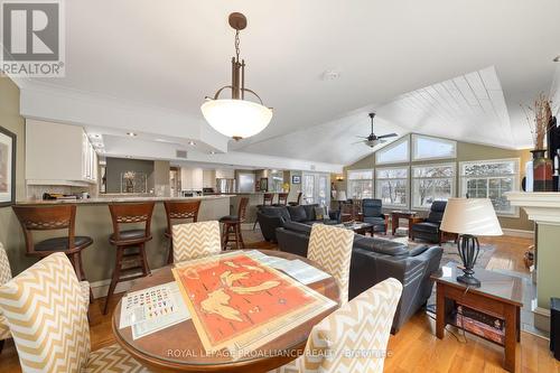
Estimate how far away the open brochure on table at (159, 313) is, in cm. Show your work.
Opposite edges: (118, 328), (185, 303)
Physical size ~ 32.5 cm
Size in the image = sqrt((185 - 118)**2 + (328 - 303)**2) = 72 px
Focal length ~ 220 px
Depth = focal length * physical size / size in the image = 220 * 32.5 / 72 = 99.3 cm
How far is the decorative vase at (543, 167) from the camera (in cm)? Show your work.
Opposite edges: (541, 149), (542, 191)
Physical size ~ 39.3 cm
Size in the image = sqrt((542 - 541)**2 + (191 - 149)**2) = 42 px
Depth = focal length * physical size / size in the image = 220 * 39.3 / 42 = 205.9 cm
